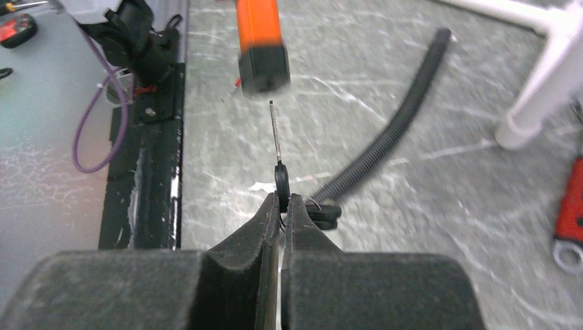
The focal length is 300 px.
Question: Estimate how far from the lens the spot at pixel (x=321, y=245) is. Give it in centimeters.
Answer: 8.4 cm.

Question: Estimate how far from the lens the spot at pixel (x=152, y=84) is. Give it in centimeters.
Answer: 50.1 cm.

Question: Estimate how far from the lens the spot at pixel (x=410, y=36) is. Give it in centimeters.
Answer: 46.3 cm.

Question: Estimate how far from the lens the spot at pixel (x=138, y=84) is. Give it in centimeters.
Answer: 50.4 cm.

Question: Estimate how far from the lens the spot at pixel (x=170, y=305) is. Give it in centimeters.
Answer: 3.0 cm.

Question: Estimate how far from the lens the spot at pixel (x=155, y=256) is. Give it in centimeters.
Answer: 3.3 cm.

